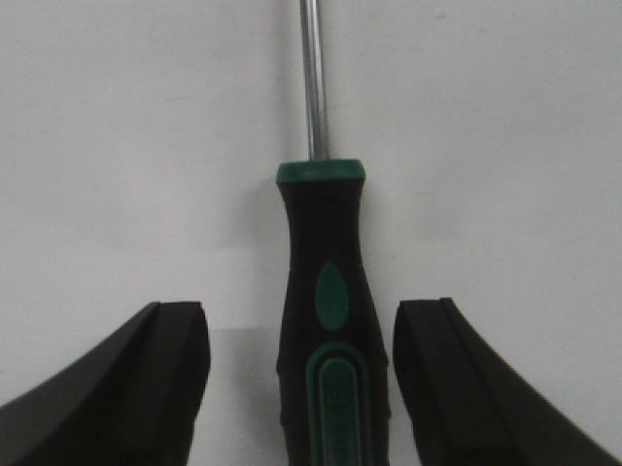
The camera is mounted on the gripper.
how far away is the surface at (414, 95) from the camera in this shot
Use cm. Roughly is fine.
roughly 14 centimeters
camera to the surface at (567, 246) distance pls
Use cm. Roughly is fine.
roughly 14 centimeters
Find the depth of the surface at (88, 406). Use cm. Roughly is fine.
roughly 7 centimeters
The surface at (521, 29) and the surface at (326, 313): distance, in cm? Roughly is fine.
roughly 10 centimeters
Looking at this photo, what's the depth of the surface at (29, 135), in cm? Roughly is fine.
roughly 15 centimeters
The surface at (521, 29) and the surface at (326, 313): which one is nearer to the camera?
the surface at (326, 313)
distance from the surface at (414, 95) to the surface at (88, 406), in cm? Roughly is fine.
roughly 12 centimeters
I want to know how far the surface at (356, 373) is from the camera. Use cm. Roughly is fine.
roughly 12 centimeters
